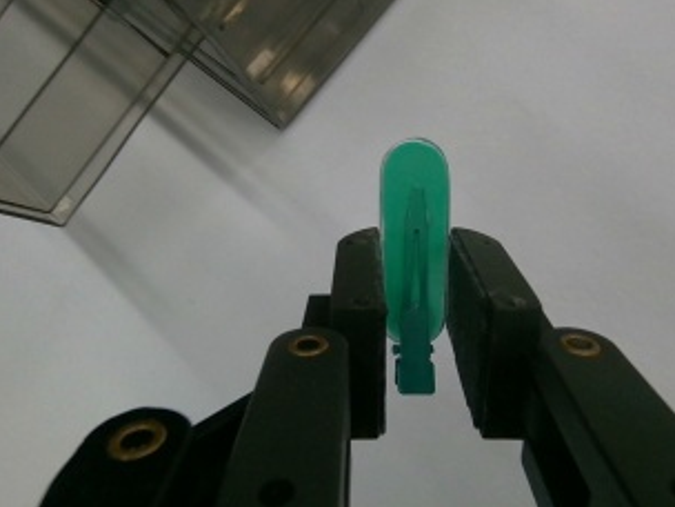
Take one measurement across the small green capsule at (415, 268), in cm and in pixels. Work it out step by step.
Actual size ~ 4.8 cm
Endpoints: (415, 141), (415, 394)
Size in the image = 394 - 141 = 253 px
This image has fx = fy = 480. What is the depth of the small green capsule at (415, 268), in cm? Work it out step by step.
Depth = focal length * actual size / size in the image = 480 * 4.8 / 253 = 9.1 cm
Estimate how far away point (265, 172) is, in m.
0.220
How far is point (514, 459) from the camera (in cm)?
17.7
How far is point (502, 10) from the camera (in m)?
0.216
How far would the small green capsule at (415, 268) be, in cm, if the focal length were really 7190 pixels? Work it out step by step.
Depth = focal length * actual size / size in the image = 7190 * 4.8 / 253 = 136.4 cm
